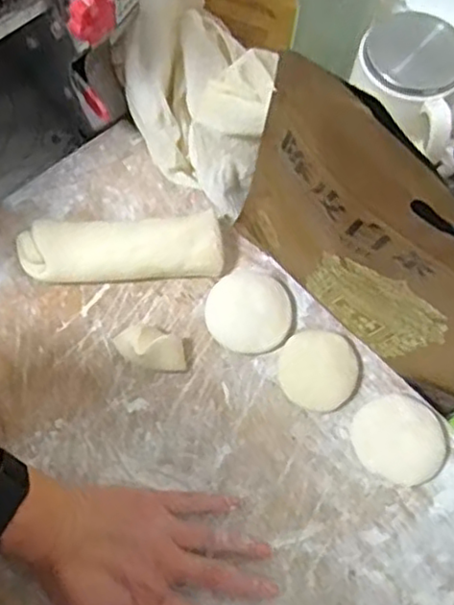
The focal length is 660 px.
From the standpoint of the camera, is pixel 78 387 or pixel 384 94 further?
pixel 78 387

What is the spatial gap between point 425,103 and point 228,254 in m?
0.205

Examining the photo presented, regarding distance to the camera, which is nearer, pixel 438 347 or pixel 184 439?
pixel 438 347

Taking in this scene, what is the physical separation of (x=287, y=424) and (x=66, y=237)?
22.5cm

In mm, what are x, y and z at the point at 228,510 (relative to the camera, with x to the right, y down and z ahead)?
(1, 150, 466)

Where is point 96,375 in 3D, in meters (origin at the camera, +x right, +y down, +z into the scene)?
(-0.102, 0.057, 0.511)

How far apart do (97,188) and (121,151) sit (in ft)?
0.147

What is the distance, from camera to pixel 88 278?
1.754 ft

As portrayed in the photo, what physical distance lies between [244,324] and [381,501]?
169 millimetres

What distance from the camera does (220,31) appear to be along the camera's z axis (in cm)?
57.5

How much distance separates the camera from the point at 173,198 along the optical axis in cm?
58.1

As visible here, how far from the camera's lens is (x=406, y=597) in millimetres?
446

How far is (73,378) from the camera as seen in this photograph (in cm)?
50.9

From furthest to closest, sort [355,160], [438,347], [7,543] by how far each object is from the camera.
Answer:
[438,347] → [7,543] → [355,160]

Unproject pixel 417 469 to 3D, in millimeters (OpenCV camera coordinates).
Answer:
(138, 121, 475)

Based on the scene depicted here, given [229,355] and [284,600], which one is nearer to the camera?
[284,600]

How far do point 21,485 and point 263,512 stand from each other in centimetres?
17.3

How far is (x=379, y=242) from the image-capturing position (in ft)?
1.199

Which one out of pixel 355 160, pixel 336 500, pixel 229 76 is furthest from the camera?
pixel 229 76

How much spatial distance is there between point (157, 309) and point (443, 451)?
0.244 m

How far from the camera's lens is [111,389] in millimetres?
506

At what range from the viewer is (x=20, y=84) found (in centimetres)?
65.2

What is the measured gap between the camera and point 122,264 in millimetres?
524
